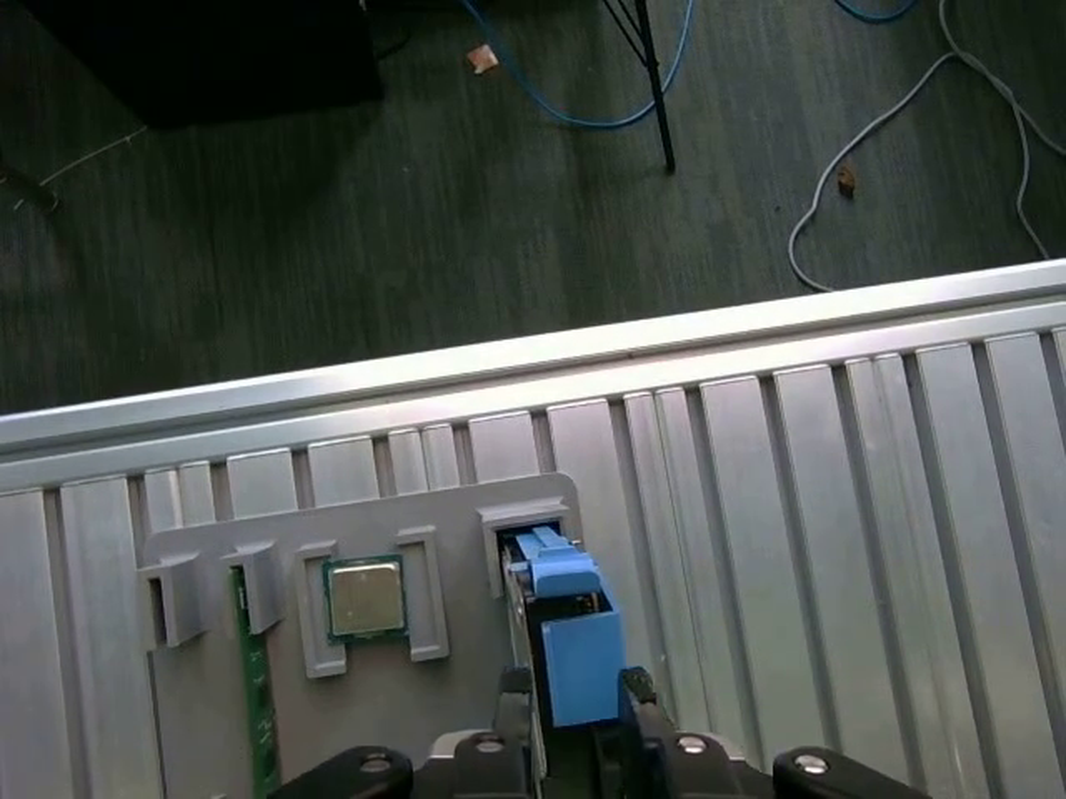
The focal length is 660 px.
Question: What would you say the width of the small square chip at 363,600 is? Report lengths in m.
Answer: 0.03m

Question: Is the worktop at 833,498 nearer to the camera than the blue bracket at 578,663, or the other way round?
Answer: the blue bracket

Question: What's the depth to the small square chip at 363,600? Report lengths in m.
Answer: 0.30m

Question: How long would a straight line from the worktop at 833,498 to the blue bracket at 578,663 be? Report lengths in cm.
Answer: 22cm

